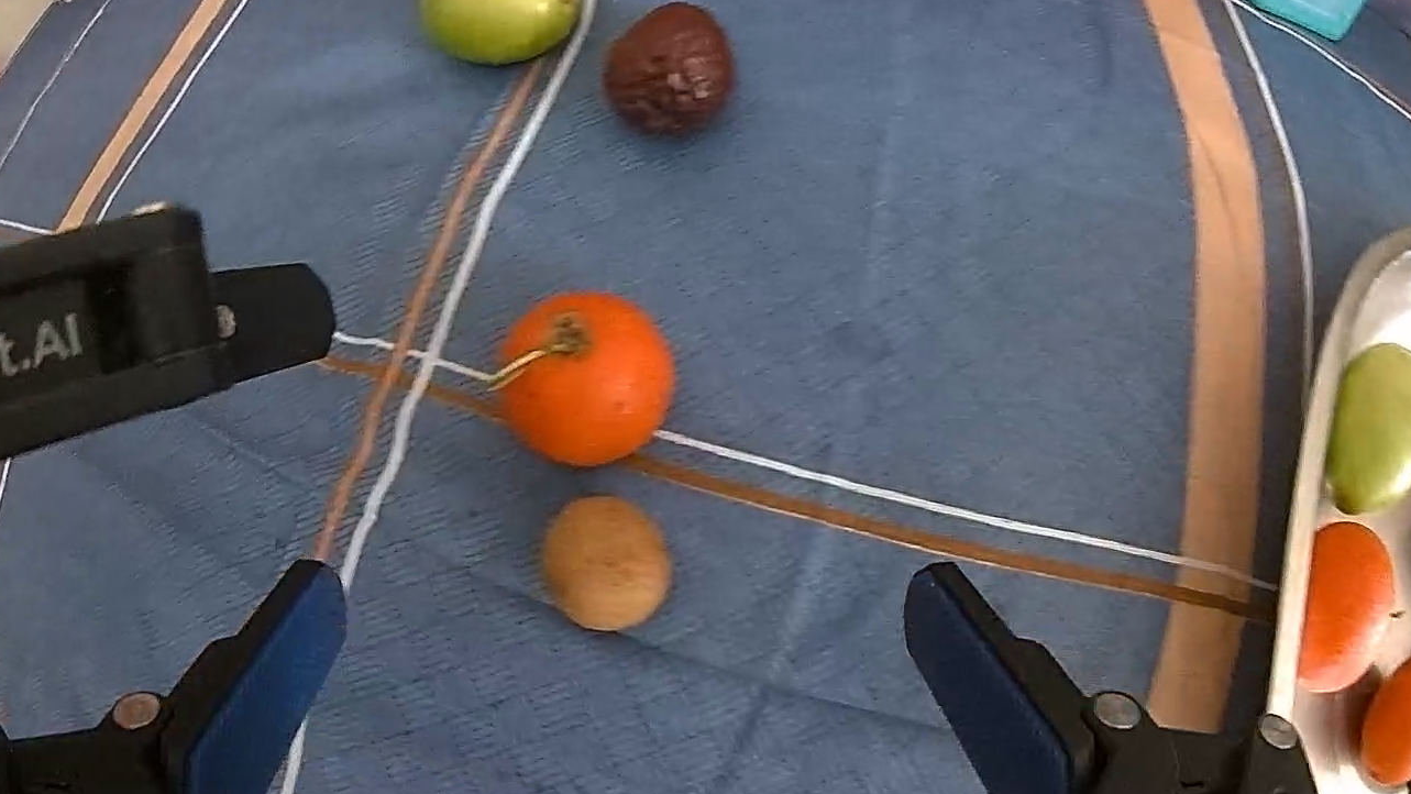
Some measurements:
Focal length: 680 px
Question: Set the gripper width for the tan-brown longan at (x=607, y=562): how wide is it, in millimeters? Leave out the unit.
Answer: 25

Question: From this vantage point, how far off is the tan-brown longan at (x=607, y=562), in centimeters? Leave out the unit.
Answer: 12.1

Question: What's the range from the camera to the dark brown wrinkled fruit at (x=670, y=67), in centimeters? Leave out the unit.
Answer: 14.9

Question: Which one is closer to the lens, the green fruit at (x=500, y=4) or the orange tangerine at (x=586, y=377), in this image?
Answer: orange tangerine

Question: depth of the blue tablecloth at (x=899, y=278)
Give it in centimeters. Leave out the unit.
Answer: 14.3

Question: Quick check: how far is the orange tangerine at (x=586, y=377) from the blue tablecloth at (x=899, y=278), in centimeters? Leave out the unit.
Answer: 7.5

